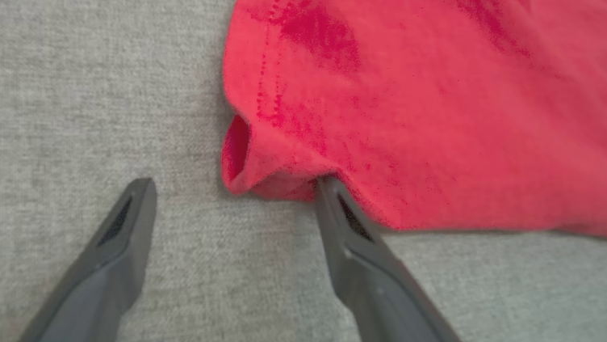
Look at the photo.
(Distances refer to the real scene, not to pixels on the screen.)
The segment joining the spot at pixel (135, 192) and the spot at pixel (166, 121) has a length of 0.9 inches.
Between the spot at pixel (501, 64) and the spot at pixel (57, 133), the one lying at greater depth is the spot at pixel (501, 64).
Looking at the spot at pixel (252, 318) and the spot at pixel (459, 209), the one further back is the spot at pixel (459, 209).
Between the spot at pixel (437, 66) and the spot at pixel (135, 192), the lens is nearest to the spot at pixel (135, 192).
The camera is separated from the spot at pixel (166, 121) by 4.0 inches.
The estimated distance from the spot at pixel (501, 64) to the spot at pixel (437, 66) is 1.1 inches.
